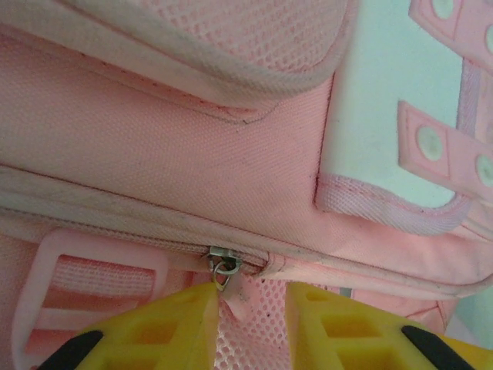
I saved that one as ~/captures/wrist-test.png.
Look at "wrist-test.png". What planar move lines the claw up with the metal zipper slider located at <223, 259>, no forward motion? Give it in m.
0.008 meters left and 0.013 meters up, roughly.
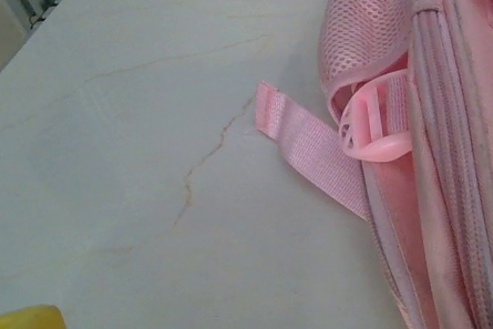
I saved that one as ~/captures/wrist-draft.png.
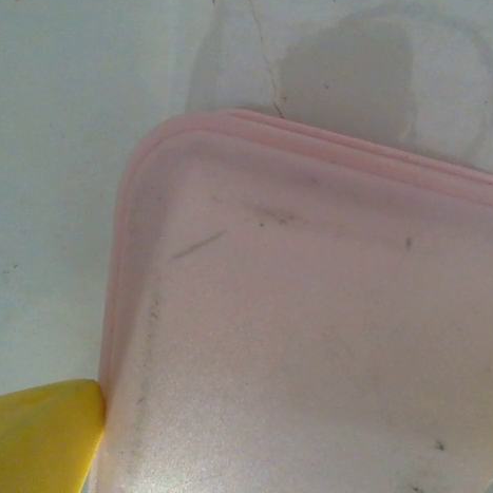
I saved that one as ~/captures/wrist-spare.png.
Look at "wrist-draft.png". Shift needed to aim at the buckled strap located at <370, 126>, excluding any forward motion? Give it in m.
Just 0.035 meters right and 0.011 meters up.
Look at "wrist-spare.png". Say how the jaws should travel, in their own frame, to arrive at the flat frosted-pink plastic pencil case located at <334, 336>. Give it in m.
It's 0.005 meters right, 0.018 meters up and 0.002 meters back.
